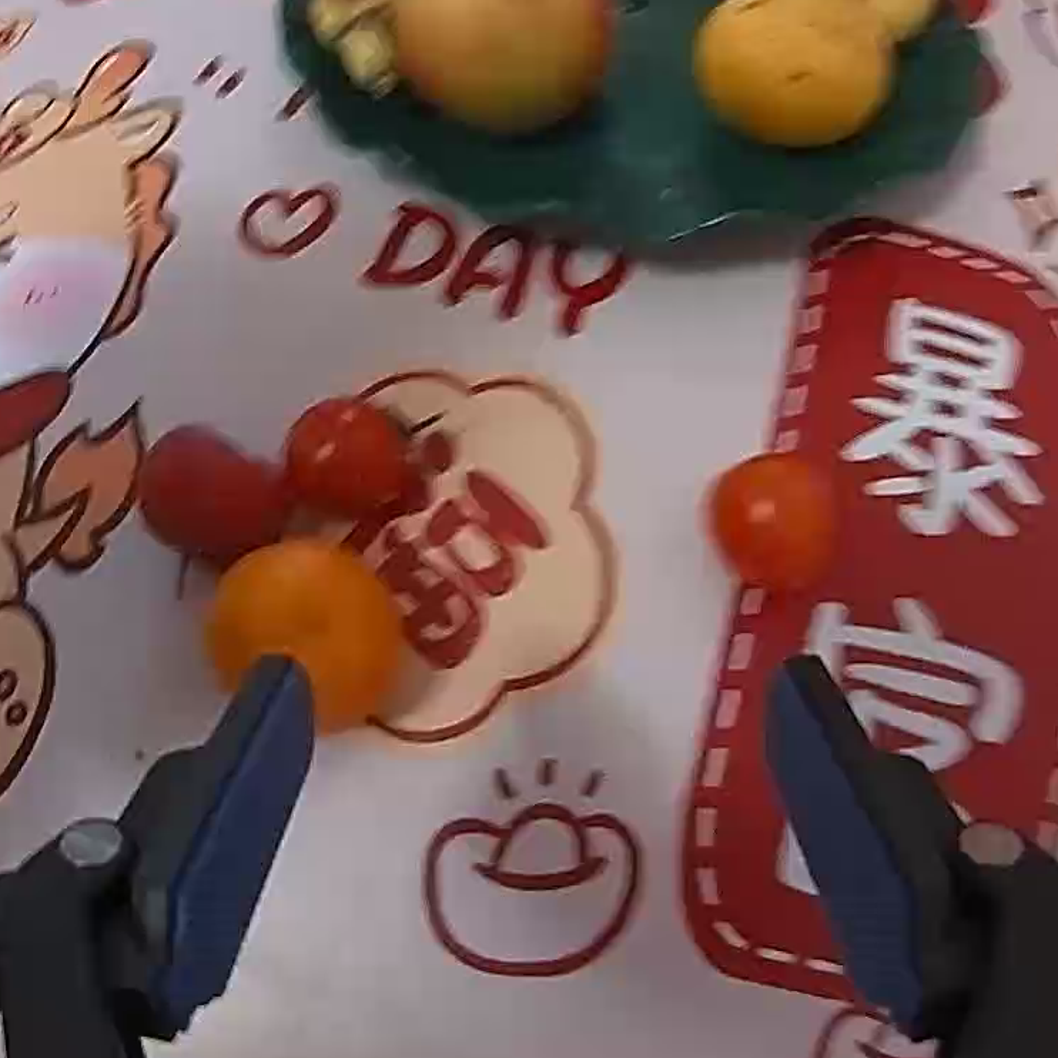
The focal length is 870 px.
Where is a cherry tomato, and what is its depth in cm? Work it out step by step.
Pixel: (347, 455)
Edges: (281, 461), (422, 461)
Span in the image = 422 - 281 = 141 px
Actual span: about 3.2 cm
Depth = focal length * actual span / span in the image = 870 * 3.2 / 141 = 19.7 cm
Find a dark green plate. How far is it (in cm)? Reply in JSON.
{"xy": [650, 174], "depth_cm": 24.0}
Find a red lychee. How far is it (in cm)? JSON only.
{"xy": [211, 491], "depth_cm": 17.8}
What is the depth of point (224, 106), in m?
0.271
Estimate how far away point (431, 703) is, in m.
0.182
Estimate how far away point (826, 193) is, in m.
0.220
